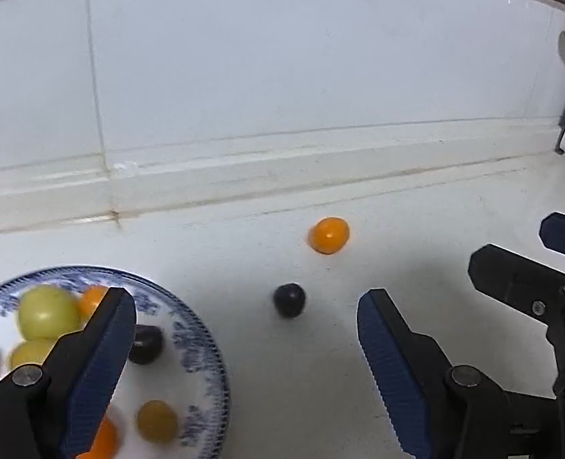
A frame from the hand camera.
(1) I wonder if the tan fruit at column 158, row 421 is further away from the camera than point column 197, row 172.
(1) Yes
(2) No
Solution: 2
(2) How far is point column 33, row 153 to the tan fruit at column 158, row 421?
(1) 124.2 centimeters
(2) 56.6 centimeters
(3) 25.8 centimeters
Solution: 3
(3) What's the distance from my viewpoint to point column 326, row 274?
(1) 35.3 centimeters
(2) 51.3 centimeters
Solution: 1
